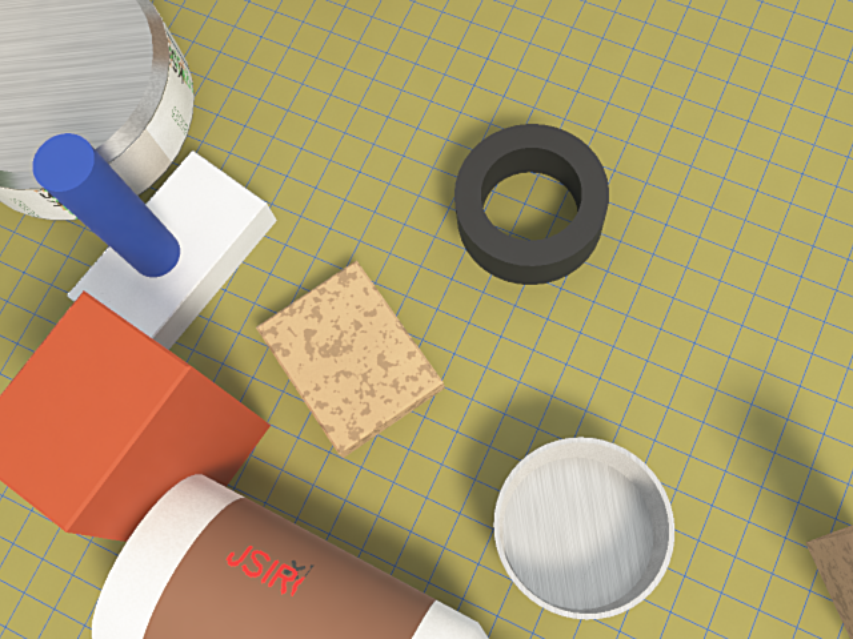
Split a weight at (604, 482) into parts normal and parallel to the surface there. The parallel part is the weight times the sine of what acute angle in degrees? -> ~0 deg
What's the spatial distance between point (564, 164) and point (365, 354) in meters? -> ~0.089 m
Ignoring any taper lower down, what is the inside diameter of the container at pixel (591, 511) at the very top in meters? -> ~0.046 m
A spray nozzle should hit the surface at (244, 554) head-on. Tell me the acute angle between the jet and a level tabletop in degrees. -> ~56 deg
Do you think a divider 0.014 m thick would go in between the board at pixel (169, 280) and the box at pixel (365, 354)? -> yes
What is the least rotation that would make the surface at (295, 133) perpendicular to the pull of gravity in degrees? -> ~0 deg
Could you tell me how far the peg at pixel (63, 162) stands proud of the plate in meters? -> ~0.069 m
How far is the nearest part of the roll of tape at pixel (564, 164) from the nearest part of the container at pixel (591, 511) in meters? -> ~0.056 m
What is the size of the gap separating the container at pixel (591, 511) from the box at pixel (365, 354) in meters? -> ~0.037 m
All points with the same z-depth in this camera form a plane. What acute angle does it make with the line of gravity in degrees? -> ~73 deg
